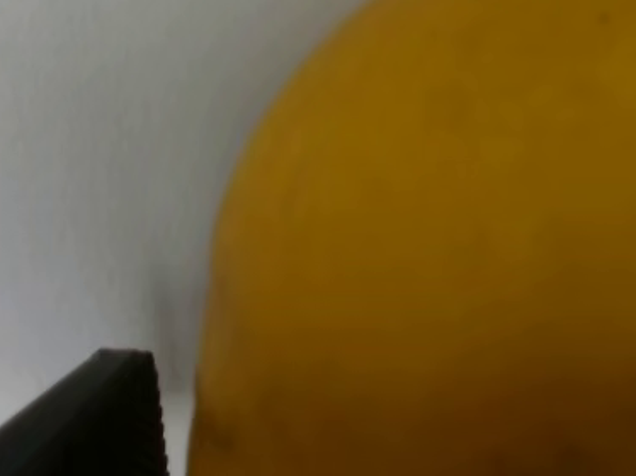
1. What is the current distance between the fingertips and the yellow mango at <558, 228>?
About 4.9 centimetres from the yellow mango at <558, 228>.
